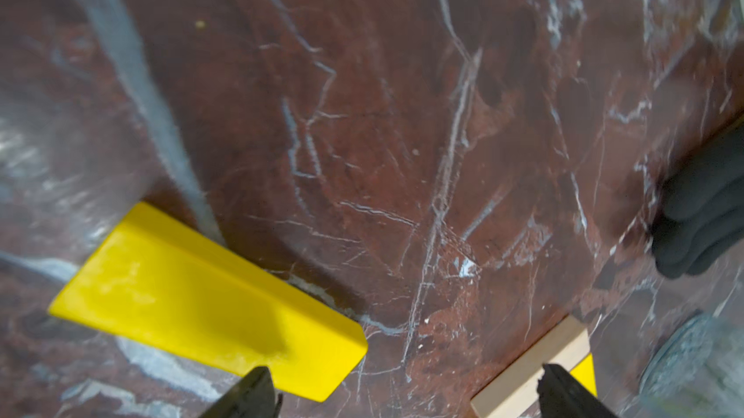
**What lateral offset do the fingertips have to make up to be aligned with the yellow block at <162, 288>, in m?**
left by 0.067

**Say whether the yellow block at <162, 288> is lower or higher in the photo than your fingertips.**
higher

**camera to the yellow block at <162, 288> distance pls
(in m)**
0.082

